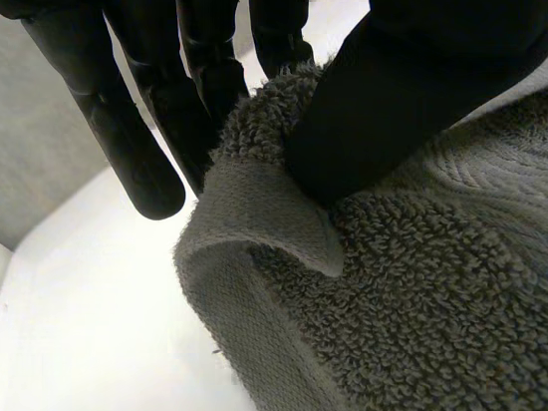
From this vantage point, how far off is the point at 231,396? 19.0 cm.
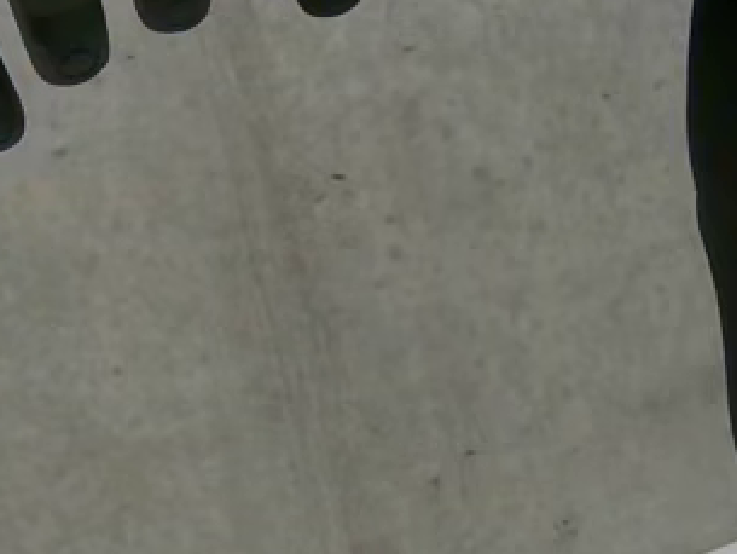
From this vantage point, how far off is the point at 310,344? 78.2 cm.
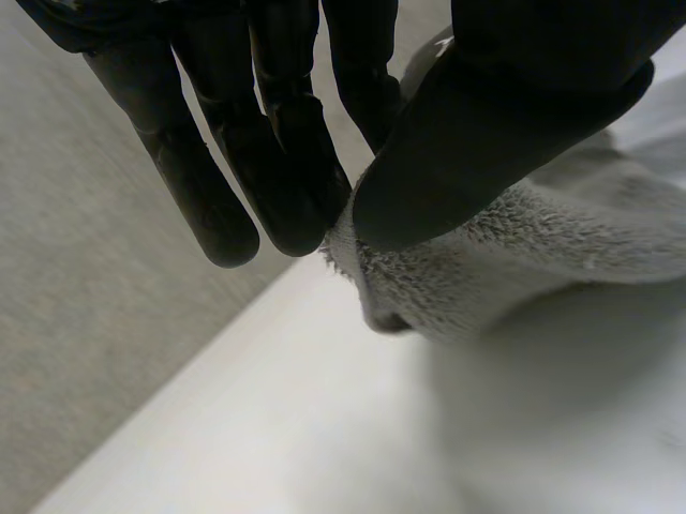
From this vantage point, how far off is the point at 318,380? 41.0 cm.
